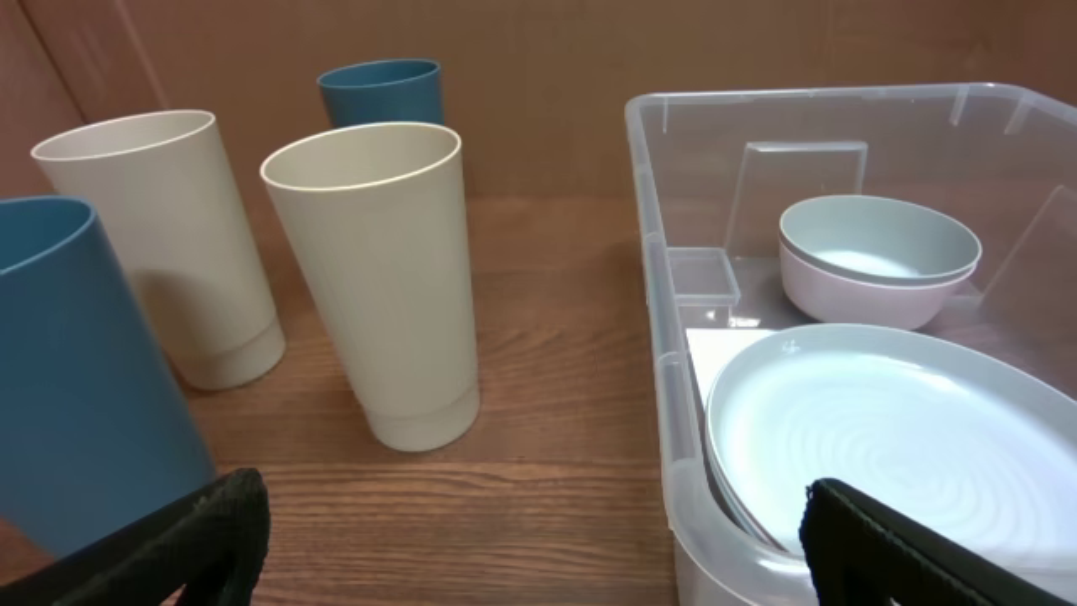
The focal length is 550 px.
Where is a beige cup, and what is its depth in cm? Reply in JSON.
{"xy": [382, 293], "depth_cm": 24.5}
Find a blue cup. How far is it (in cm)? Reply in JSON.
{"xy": [103, 448], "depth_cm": 21.9}
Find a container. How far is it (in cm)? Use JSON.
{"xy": [960, 148], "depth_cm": 40.6}
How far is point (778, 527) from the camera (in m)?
0.25
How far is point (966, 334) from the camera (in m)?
0.37
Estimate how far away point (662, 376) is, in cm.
17.9
